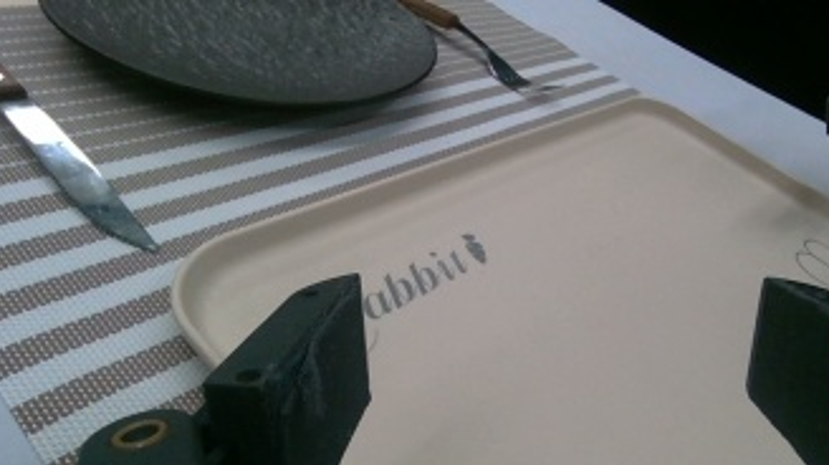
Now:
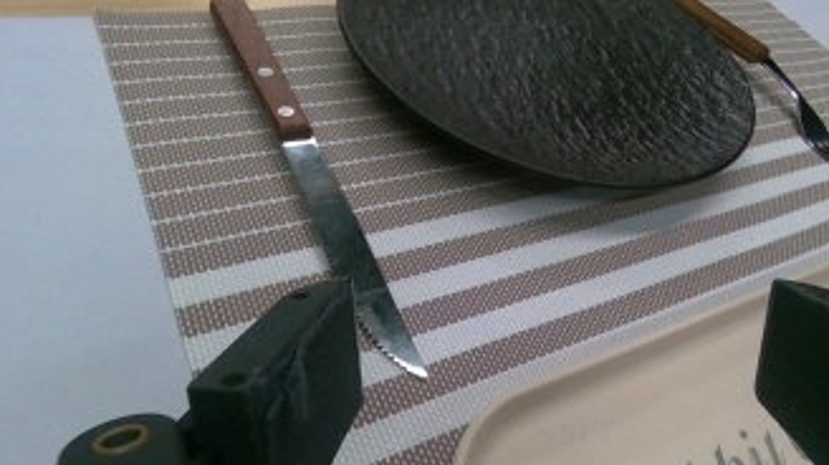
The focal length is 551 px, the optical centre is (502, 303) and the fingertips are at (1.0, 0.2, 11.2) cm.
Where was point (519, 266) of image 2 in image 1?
[242, 174]
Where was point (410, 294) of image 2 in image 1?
[141, 200]
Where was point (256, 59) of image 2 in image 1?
out of view
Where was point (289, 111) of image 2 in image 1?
out of view
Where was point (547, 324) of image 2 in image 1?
[269, 207]
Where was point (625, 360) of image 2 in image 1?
[329, 214]
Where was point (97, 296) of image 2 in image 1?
out of view
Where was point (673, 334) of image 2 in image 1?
[371, 191]
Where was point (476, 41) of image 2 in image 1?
[191, 24]
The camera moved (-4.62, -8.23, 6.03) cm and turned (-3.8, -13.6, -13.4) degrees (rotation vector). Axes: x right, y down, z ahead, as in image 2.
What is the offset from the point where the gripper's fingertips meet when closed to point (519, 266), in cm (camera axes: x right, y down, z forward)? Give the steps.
Same point in image 1: (242, 174)
Lens distortion: small
Corrected for the turn = (242, 174) rotated by (3.8, 13.6, 13.4) degrees = (422, 106)
Parallax in y = 106 - 266 = -160 px
Pixels from centre = 106 - 303 = -197 px
Depth = (focal length * move down - pixels from centre * move ahead) / parallax = (551 * (-8.23) - (-197) * 6.03) / (-160) = (-4534.73 - (-1187.91)) / (-160) = -3346.82 / (-160) = 20.9 cm
Right of the camera = (x - centre x) * depth / focal length = (519 - 502) * 20.9 / 551 = 0.6 cm
Down from the camera = (y - centre y) * depth / focal length = (266 - 303) * 20.9 / 551 = -1.4 cm
Offset = (right, down, depth) - fingertips = (0.6, -1.4, 20.9) - (1.0, 0.2, 11.2) = (-0.4, -1.6, 9.7) cm
Is that point where the fingertips would close? no
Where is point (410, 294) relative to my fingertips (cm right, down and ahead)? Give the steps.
Same point in image 1: (141, 200)
Lens distortion: small
Corrected for the turn = (141, 200) rotated by (3.8, 13.6, 13.4) degrees = (333, 115)
Parallax in y = 115 - 294 = -179 px
Pixels from centre = 115 - 303 = -188 px
Depth = (focal length * move down - pixels from centre * move ahead) / parallax = (551 * (-8.23) - (-188) * 6.03) / (-179) = (-4534.73 - (-1133.64)) / (-179) = -3401.09 / (-179) = 19.0 cm
Right of the camera = (x - centre x) * depth / focal length = (410 - 502) * 19.0 / 551 = -3.2 cm
Down from the camera = (y - centre y) * depth / focal length = (294 - 303) * 19.0 / 551 = -0.3 cm
Offset = (right, down, depth) - fingertips = (-3.2, -0.3, 19.0) - (1.0, 0.2, 11.2) = (-4.2, -0.5, 7.8) cm
Is that point where the fingertips would close? no
